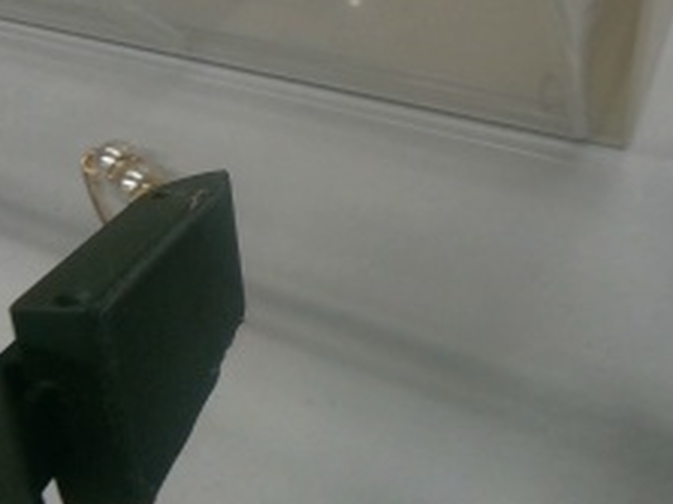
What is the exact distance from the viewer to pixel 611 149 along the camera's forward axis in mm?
155

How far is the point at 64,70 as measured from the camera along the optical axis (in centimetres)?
22.7

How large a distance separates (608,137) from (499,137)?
0.028 metres

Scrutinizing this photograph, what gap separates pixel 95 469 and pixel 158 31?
0.586 feet

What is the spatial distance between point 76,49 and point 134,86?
0.034 metres

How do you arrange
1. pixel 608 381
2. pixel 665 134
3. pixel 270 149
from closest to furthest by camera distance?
pixel 608 381 < pixel 665 134 < pixel 270 149

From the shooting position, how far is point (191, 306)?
86 millimetres

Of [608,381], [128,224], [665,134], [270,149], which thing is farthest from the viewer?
[270,149]

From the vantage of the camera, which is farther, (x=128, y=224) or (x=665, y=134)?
(x=665, y=134)

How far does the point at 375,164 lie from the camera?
0.563ft

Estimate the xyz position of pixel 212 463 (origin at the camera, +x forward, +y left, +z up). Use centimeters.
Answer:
(14.1, 2.4, -4.2)

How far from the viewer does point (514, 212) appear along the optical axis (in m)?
0.153

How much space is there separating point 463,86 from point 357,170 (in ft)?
0.122

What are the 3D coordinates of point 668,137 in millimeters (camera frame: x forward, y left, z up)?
(153, -84, 29)

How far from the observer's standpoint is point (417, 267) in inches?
5.98

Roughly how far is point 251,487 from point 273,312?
1.50 inches

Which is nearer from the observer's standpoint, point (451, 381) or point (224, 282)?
point (224, 282)

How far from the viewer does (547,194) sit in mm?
153

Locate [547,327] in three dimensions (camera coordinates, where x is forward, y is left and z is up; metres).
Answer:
(0.136, -0.045, -0.016)

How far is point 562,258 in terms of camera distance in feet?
0.471

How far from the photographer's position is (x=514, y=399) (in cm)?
13.0

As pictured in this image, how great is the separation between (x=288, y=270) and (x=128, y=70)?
10.1 cm

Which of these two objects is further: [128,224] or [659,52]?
[659,52]
